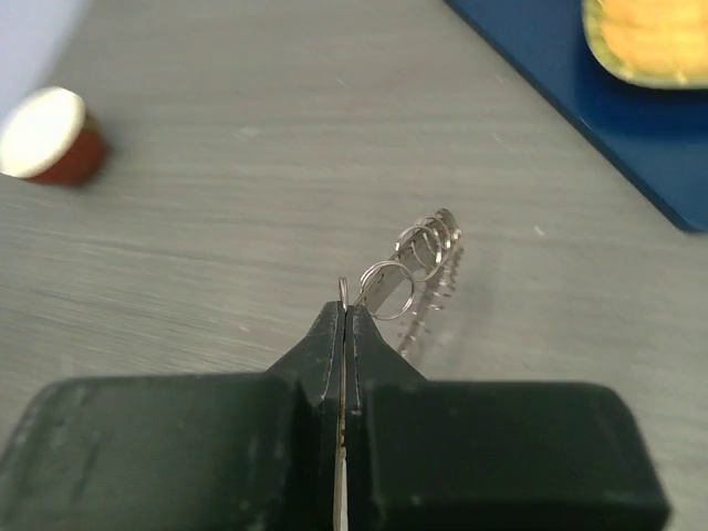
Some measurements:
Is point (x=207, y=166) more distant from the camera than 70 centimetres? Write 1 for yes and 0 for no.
0

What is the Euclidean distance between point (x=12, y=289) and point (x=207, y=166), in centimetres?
26.9 centimetres

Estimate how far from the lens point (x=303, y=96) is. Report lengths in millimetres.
449 millimetres

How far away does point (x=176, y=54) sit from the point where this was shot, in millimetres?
557 millimetres

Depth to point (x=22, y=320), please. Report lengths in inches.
18.2 inches

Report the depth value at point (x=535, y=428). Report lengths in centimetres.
3.2 centimetres

